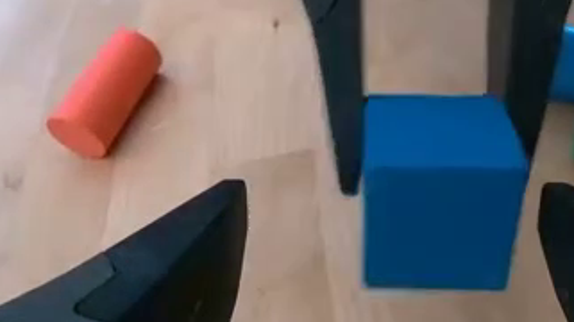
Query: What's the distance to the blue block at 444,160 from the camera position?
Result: 10.4 centimetres
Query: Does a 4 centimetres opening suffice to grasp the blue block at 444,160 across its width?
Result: yep
